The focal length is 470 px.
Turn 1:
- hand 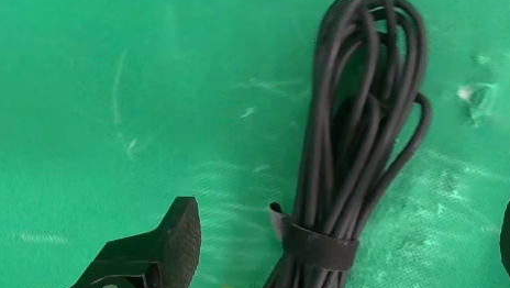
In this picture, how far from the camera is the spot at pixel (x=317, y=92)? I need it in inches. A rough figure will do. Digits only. 6
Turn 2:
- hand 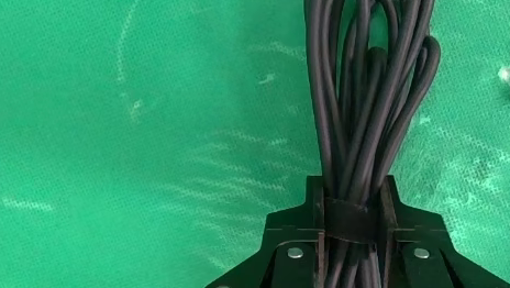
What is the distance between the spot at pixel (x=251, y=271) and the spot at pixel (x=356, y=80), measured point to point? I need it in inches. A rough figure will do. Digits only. 3
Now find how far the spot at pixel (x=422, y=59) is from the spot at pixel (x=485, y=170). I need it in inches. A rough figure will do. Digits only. 2
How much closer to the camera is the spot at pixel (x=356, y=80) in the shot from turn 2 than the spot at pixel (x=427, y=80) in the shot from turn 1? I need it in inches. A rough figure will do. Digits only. 1
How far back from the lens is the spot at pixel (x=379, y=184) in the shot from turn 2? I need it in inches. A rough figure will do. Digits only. 6
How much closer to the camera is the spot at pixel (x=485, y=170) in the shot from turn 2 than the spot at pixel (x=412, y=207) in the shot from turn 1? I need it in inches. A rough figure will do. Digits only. 1
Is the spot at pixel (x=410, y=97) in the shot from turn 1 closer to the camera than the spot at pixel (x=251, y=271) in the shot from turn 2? No
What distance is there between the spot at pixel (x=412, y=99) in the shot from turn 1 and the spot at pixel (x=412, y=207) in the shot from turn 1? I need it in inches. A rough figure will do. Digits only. 2
